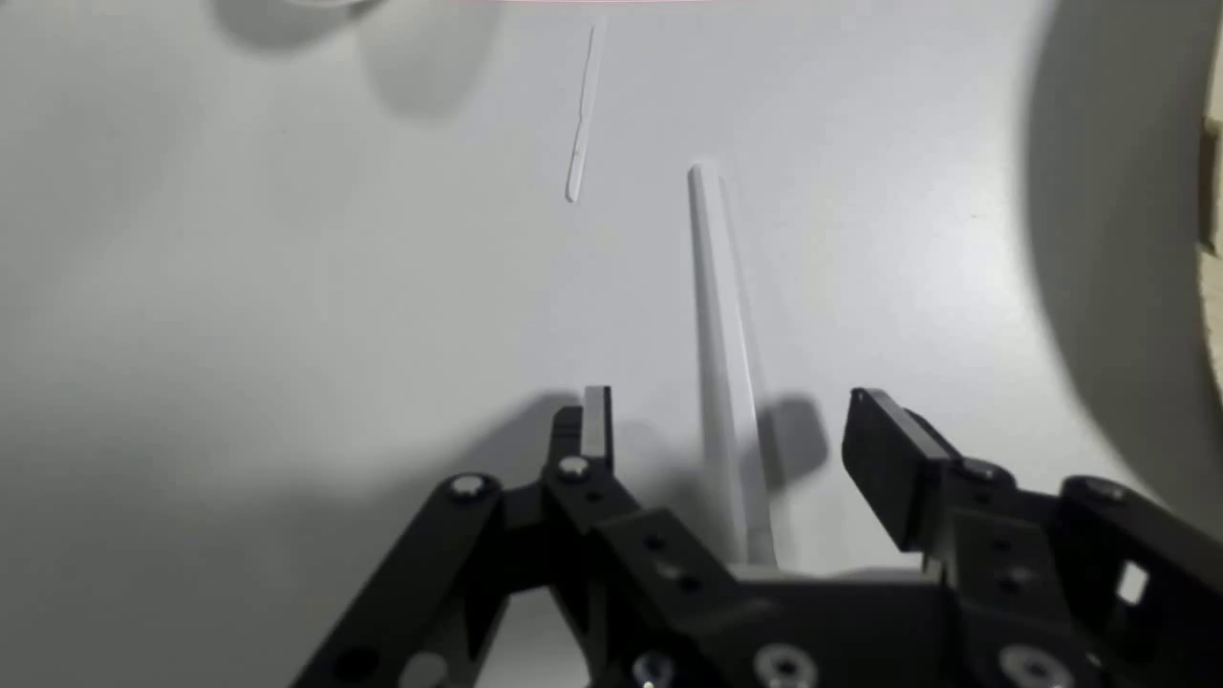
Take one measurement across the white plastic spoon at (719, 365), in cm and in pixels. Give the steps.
Actual span ~ 1.2 cm
Edges: (702, 368), (748, 362)
Apparent span = sqrt((748 - 702)**2 + (368 - 362)**2) = 46 px
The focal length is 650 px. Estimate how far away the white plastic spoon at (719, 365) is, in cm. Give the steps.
Distance from the camera = focal length * actual span / apparent span = 650 * 1.2 / 46 = 17.0 cm
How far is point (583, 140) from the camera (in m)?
0.17
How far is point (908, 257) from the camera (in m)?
0.18
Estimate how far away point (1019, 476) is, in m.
0.18
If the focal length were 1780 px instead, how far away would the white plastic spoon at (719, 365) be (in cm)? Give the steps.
Distance from the camera = focal length * actual span / apparent span = 1780 * 1.2 / 46 = 46.4 cm
